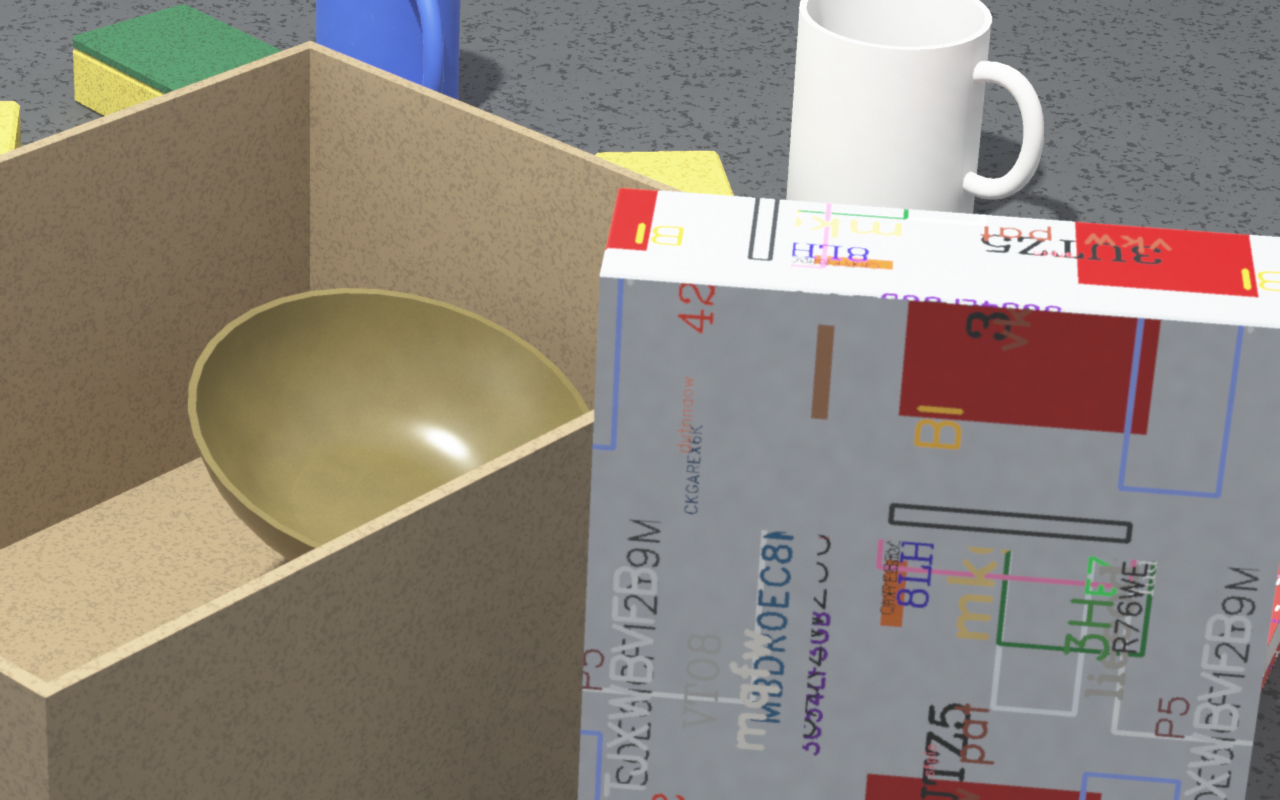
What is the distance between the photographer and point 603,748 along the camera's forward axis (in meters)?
1.085

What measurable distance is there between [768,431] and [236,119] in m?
0.487

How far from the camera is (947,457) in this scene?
3.374ft

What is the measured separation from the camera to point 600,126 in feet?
6.029

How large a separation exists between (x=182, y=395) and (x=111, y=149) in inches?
5.00

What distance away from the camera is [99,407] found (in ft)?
4.767

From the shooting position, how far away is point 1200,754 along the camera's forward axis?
106.8 centimetres

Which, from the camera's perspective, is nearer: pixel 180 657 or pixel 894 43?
pixel 180 657

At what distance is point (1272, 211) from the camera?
1782 mm

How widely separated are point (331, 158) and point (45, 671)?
10.20 inches

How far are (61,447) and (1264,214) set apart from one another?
0.645m

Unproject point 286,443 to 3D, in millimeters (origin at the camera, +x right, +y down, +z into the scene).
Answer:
(-136, 17, 1380)

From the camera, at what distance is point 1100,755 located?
107.1 centimetres

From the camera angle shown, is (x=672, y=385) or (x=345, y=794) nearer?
(x=672, y=385)

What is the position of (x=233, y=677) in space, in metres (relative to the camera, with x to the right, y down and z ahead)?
(-0.125, 0.085, 1.105)

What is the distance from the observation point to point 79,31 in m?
1.918

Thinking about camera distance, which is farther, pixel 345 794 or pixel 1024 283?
pixel 345 794
